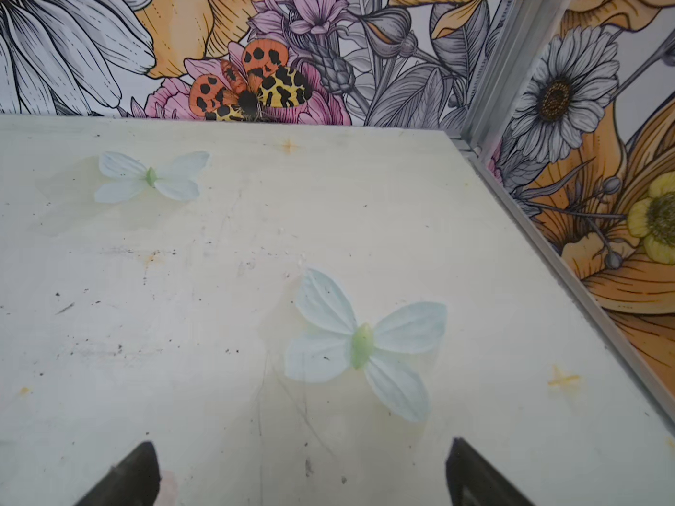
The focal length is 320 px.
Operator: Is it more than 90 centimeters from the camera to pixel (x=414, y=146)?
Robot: No.
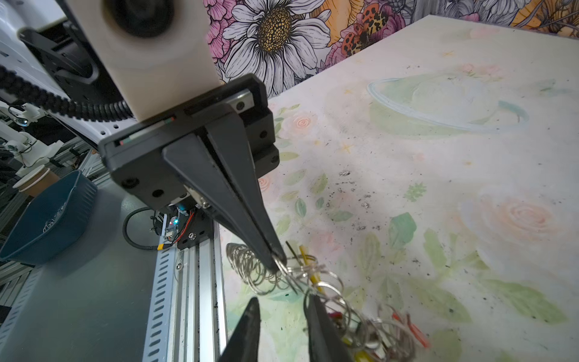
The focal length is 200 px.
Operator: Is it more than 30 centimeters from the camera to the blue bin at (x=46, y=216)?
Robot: Yes.
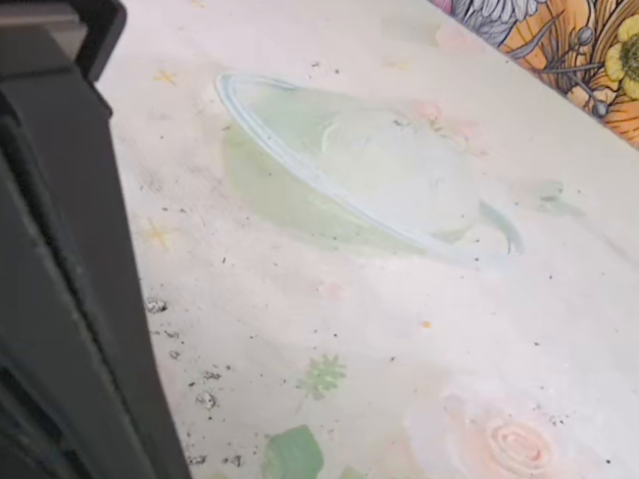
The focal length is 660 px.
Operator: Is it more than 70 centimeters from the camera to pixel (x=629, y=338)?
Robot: No.
